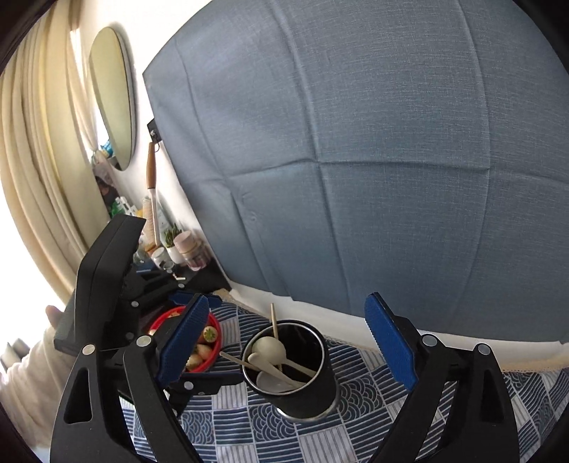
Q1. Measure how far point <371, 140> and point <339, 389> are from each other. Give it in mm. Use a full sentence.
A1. Point <371, 140> and point <339, 389> sit about 368mm from each other.

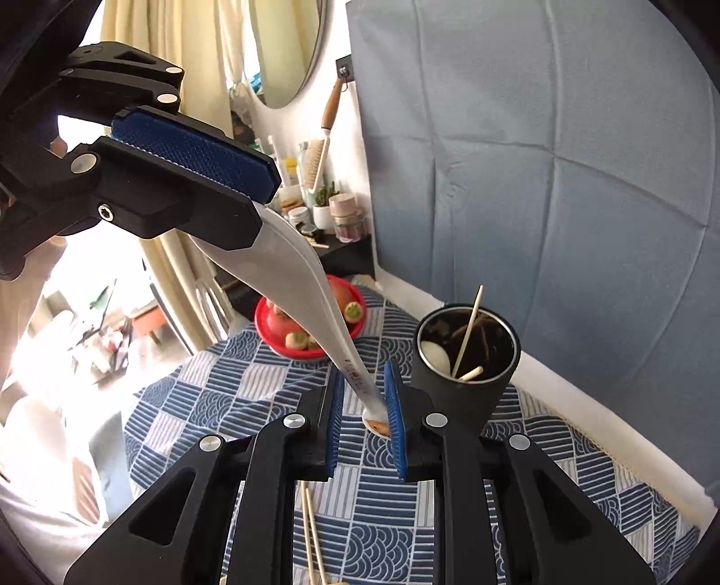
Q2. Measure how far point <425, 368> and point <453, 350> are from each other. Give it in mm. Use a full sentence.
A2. Point <425, 368> and point <453, 350> sit about 83mm from each other.

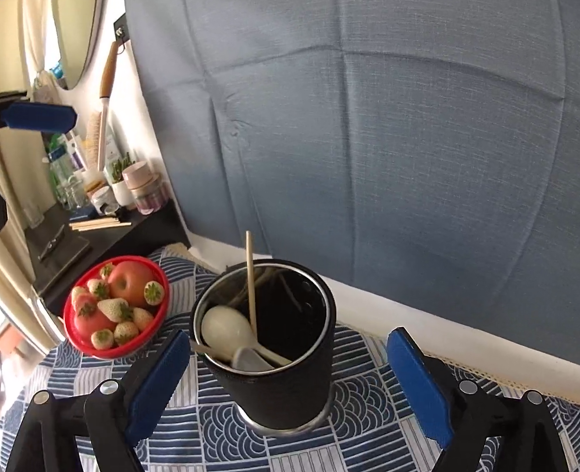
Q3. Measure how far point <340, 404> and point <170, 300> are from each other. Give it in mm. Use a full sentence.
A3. Point <340, 404> and point <170, 300> sit about 304mm from each other.

